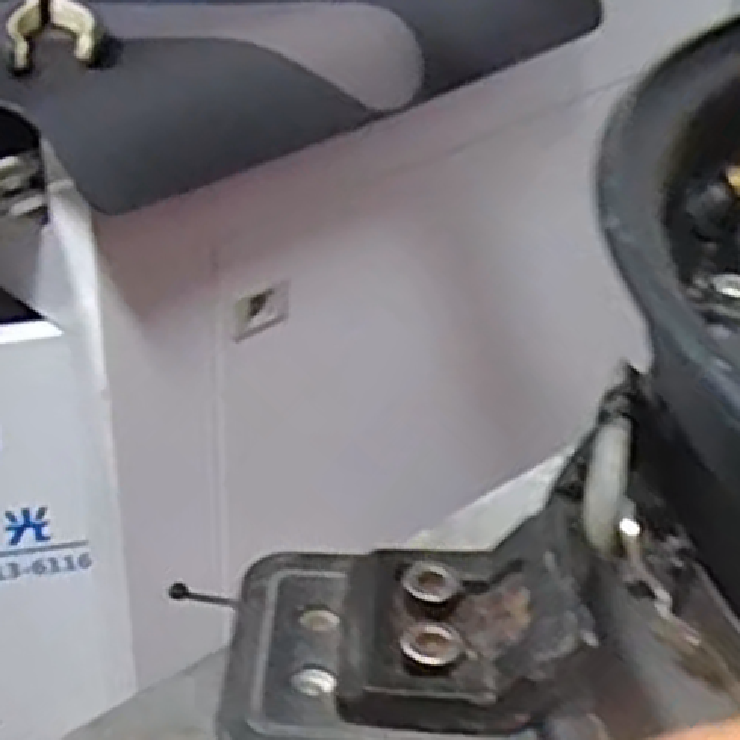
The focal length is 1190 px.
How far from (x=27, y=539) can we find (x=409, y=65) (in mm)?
366

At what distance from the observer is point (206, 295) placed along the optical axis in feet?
2.286

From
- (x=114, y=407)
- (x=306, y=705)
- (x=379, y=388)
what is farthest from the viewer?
(x=379, y=388)

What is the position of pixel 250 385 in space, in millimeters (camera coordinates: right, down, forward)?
(-76, 10, 745)

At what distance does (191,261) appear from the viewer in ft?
2.224

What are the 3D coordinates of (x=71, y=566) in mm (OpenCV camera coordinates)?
(-193, 127, 746)

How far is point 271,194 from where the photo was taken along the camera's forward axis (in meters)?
0.683

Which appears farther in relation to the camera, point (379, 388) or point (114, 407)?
point (379, 388)

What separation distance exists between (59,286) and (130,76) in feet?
0.421

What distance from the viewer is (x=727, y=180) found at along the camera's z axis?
273 mm

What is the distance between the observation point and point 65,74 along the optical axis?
24.27 inches

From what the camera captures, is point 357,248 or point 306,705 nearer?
point 306,705

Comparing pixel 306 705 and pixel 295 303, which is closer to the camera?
pixel 306 705

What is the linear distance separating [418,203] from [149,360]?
0.189 metres

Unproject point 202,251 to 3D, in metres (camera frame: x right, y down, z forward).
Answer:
(-0.097, -0.067, 0.677)

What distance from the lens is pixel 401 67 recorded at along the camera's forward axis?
69.1 cm

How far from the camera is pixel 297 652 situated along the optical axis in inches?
10.59

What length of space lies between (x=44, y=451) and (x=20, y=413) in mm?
31

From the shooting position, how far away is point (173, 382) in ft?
2.348

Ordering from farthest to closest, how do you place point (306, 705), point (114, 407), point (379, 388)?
1. point (379, 388)
2. point (114, 407)
3. point (306, 705)

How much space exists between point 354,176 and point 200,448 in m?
0.193

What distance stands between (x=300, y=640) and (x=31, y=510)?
19.16 inches

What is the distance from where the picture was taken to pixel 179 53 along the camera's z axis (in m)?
0.633
